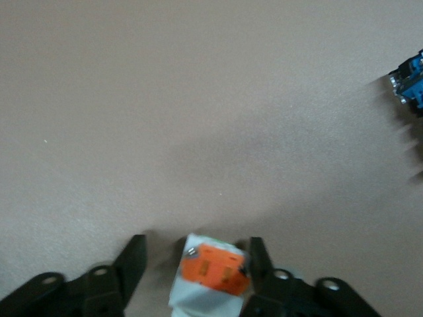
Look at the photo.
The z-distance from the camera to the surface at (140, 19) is 176 millimetres.
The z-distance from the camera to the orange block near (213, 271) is 128 millimetres.
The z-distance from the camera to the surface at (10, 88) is 164 millimetres.
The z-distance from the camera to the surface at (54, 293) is 102 millimetres.
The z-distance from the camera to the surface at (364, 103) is 177 millimetres.
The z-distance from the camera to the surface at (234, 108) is 171 millimetres.
